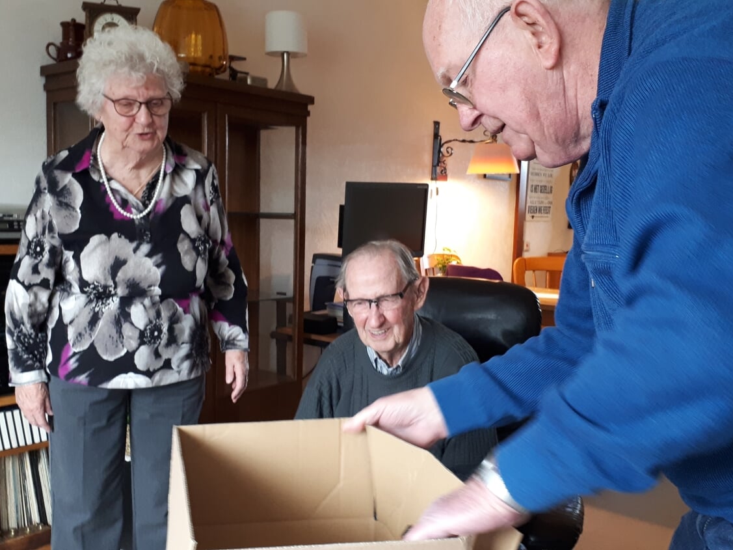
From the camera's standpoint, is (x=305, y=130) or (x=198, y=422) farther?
(x=305, y=130)

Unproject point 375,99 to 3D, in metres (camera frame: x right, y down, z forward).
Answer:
(0.05, -1.01, 4.09)

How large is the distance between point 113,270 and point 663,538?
2.21 m

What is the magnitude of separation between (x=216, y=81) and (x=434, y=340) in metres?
1.40

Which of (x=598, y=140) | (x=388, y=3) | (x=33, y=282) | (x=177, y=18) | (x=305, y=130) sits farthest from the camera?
(x=388, y=3)

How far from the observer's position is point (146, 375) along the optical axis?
179 centimetres

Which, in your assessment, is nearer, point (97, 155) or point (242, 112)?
point (97, 155)

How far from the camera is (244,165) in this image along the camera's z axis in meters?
3.08

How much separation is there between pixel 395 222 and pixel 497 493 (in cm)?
276

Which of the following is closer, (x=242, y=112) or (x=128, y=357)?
(x=128, y=357)

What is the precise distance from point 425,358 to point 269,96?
5.02 ft

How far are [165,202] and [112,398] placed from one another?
518mm

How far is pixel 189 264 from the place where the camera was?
1844mm

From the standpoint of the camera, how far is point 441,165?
4.66m

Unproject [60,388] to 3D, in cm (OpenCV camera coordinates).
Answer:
(-77, 29, 177)

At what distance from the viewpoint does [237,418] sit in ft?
9.41

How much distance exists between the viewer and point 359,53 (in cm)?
397

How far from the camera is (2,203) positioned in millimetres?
2449

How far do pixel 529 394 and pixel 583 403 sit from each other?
36 cm

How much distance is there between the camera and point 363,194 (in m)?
3.20

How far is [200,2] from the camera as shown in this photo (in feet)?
8.45

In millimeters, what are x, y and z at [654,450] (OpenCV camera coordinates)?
(212, 129, 531)

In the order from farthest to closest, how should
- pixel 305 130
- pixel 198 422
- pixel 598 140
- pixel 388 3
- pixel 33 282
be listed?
pixel 388 3, pixel 305 130, pixel 198 422, pixel 33 282, pixel 598 140
